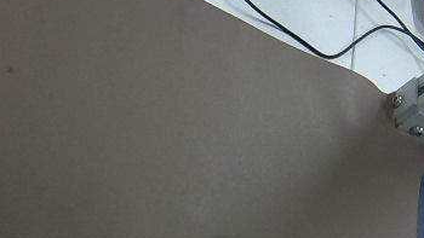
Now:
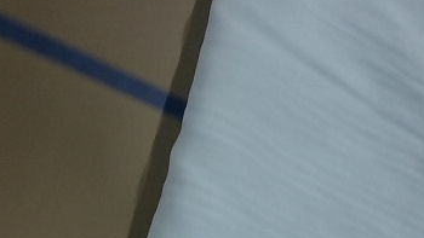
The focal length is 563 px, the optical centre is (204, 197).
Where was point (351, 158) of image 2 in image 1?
out of view
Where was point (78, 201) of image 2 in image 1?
out of view
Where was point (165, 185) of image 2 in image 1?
out of view
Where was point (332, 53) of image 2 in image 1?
out of view
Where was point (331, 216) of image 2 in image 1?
out of view
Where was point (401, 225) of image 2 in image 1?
out of view
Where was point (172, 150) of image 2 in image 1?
out of view
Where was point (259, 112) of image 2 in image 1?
out of view
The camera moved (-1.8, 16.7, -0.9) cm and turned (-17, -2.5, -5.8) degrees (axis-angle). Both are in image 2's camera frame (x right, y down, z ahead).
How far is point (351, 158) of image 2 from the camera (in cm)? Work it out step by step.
Match in image 1: out of view, so can't triangulate
Estimated depth ~ 30.2 cm
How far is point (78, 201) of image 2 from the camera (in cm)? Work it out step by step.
Match in image 1: out of view, so can't triangulate
Estimated depth ~ 24.1 cm
